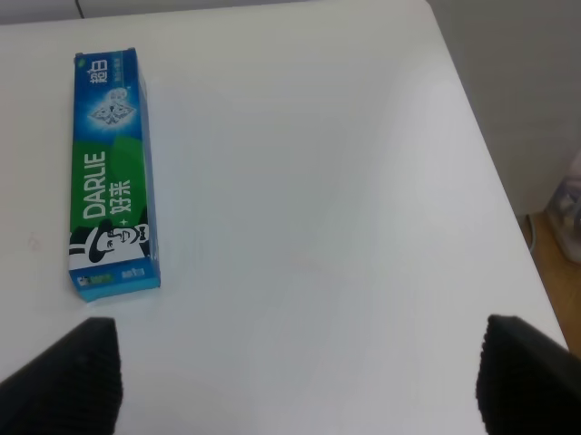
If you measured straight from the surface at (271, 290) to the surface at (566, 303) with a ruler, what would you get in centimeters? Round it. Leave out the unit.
97
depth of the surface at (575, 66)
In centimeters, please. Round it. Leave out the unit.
85
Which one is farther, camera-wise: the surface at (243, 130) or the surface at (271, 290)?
surface at (243, 130)
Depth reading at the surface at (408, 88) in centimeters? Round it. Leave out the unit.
53
